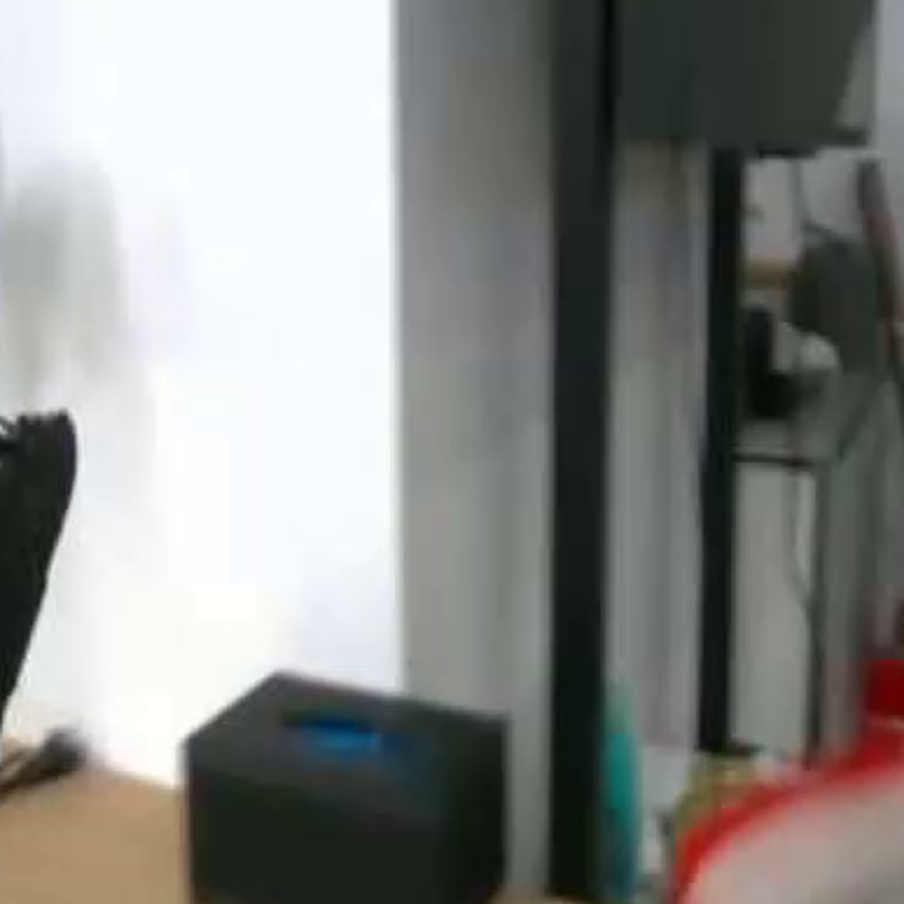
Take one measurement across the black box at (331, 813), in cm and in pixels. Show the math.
Physical span ≈ 22.2 cm
Edge pixels: (186, 779), (502, 855)
Apparent span = √((502 − 186)² + (855 − 779)²) = 325 px
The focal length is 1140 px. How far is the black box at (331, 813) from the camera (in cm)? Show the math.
Depth = focal length × physical span ÷ apparent span = 1140 × 22.2 ÷ 325 = 77.9 cm
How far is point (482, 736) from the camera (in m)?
0.80
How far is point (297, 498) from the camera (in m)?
0.87
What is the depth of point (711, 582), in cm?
143.1
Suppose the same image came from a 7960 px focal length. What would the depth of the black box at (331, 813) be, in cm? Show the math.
Depth = focal length × physical span ÷ apparent span = 7960 × 22.2 ÷ 325 = 543.7 cm
